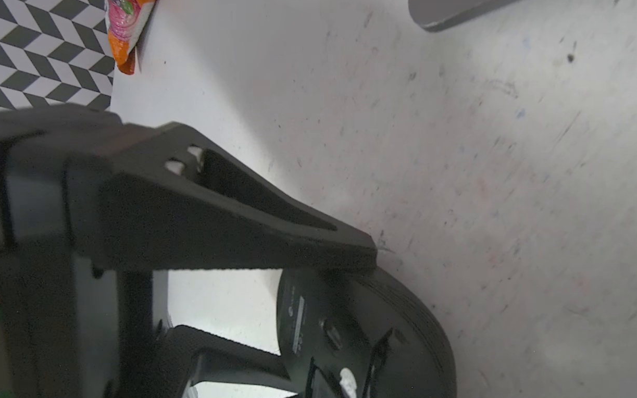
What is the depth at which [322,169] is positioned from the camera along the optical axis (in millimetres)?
157

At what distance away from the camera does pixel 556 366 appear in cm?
7.8

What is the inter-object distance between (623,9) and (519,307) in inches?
2.76

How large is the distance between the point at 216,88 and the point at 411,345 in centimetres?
21.2

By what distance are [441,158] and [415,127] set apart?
0.60 inches

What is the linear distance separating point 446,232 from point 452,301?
20 millimetres

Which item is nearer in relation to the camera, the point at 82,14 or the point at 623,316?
the point at 623,316

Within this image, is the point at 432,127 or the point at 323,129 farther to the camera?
the point at 323,129

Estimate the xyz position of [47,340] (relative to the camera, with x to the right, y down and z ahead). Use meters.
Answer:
(-0.061, 0.031, 0.085)

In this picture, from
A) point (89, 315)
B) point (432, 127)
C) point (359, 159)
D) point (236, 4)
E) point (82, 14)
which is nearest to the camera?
point (89, 315)

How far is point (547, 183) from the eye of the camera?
8.6cm

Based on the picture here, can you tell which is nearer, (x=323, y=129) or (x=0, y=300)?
(x=0, y=300)

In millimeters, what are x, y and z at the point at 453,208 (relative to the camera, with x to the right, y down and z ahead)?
(43, 3, 106)

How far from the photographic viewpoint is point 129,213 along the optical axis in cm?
8.1

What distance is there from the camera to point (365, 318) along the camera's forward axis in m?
0.103

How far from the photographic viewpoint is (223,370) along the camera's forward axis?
14.1cm

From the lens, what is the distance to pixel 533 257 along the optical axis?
8.6 centimetres

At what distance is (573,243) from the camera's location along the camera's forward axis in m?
0.079

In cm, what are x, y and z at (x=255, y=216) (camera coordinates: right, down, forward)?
(-1.5, 0.5, 9.3)

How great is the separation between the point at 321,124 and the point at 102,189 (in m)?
0.098

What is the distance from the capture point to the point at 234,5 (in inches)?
9.40

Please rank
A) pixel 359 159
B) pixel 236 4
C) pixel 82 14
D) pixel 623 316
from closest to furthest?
pixel 623 316 → pixel 359 159 → pixel 236 4 → pixel 82 14
